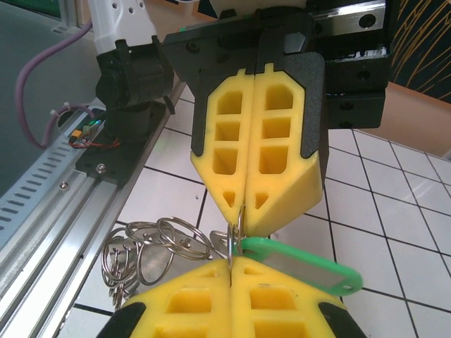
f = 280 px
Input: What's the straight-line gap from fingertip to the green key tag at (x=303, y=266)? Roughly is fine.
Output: ~3 cm
